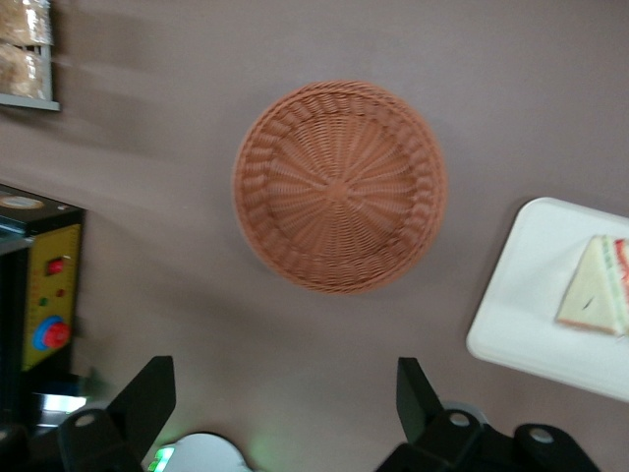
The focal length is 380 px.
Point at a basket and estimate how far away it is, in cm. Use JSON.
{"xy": [339, 188], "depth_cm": 56.6}
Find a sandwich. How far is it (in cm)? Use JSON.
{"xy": [595, 300], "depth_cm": 56.4}
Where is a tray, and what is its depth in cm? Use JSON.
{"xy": [536, 315], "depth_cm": 58.2}
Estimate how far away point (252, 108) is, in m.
0.56
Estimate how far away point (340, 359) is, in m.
0.65
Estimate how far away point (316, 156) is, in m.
0.56
